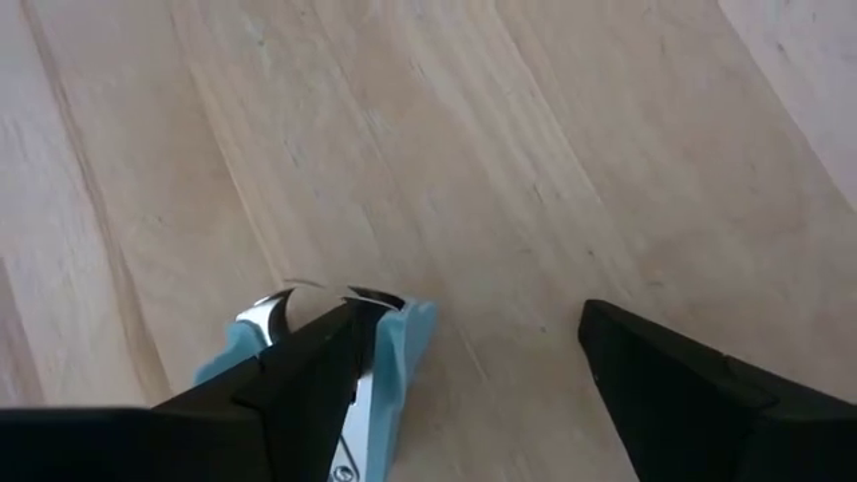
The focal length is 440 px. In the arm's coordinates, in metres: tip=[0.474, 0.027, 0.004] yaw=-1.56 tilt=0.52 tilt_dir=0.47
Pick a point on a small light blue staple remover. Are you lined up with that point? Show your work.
Small light blue staple remover: pixel (362, 368)
Going straight down, the gripper lands at: (475, 317)
Gap right in the picture ~ -0.024 m
Gap up in the picture ~ -0.012 m
Picture right, in the arm's axes = (cos(yaw), sin(yaw)) = (cos(-1.56), sin(-1.56)) = (0.011, -1.000)
Picture up, in the arm's axes = (-sin(yaw), cos(yaw)) = (1.000, 0.011)
Move = gap right * picture right + gap up * picture up = -0.024 * (0.011, -1.000) + (-0.012) * (1.000, 0.011) = (-0.012, 0.024) m
Target = tip + move = (0.474, 0.027) + (-0.012, 0.024) = (0.462, 0.051) m
Length of the move = sqrt((-0.012)**2 + 0.024**2) = 0.027 m
Lined up (within 0.02 m)? 0.027 >= 0.02, so no
